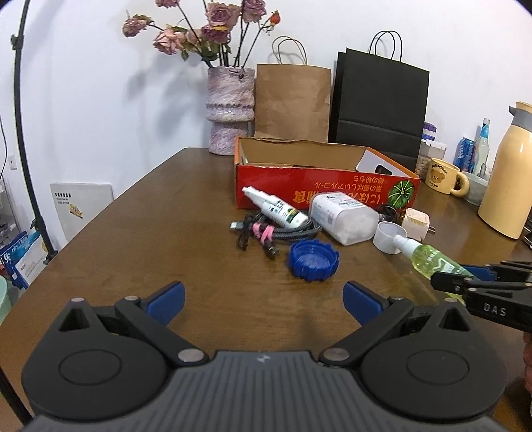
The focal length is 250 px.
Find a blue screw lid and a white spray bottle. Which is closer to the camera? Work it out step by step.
Blue screw lid: pixel (313, 261), depth: about 26.1 cm
White spray bottle: pixel (276, 206), depth: about 32.2 cm
Depths: 26.1 < 32.2
Answer: blue screw lid
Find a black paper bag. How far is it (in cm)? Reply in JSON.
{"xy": [379, 106], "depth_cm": 54.7}
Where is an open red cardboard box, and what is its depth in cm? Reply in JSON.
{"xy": [319, 189], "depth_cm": 37.4}
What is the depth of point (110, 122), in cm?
71.4
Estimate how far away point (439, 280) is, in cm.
19.1
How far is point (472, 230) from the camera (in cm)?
37.9
